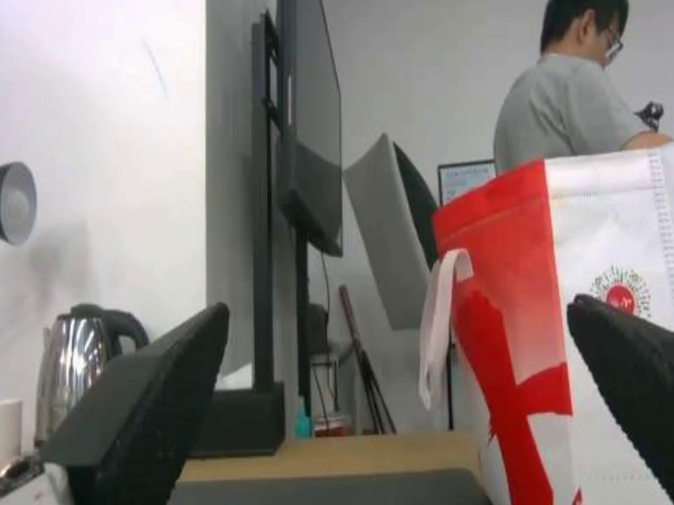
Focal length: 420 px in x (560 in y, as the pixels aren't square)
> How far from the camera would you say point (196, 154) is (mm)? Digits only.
987
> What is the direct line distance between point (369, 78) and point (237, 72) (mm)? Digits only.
2114
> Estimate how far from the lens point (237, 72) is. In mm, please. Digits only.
1171
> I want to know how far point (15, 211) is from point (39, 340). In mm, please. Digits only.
254
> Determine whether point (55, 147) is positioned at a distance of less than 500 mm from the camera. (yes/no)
no
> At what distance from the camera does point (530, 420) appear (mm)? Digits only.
318
